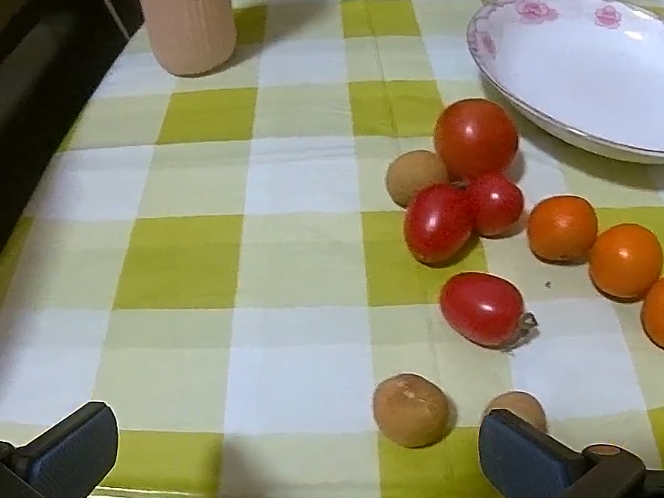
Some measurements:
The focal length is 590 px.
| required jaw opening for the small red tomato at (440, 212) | 3.0cm |
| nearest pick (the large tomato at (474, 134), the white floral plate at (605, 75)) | The large tomato |
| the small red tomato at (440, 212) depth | 24.3cm |
